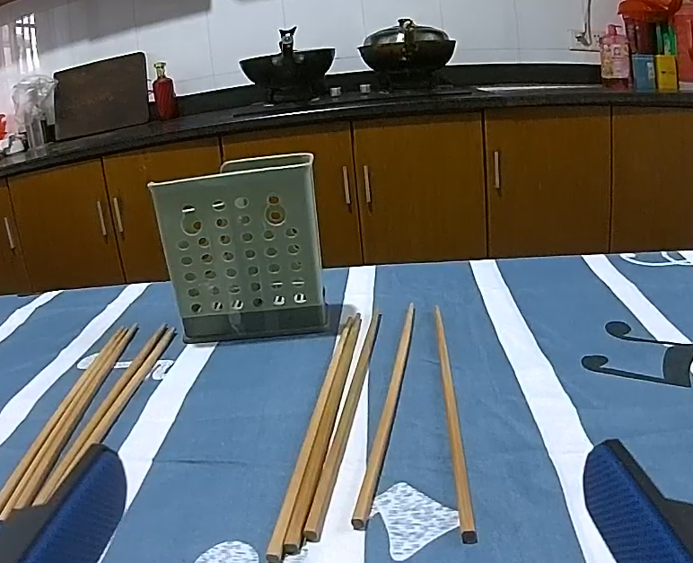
Prompt: What is the direct line distance between the pale green perforated utensil holder at x=243, y=247 and the point at x=491, y=526 (m)?
Response: 0.29

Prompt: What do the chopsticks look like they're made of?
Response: Wood or bamboo.

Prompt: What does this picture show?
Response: Several chopsticks and a green perforated holder rest on a blue-and-white striped cloth, with a kitchen counter, cabinets and two pans behind them.

Prompt: Does the camera see the pale green perforated utensil holder at x=243, y=247 from a shorter distance than the point at x=597, y=286?
Response: yep

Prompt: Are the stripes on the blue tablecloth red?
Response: No, they're white.

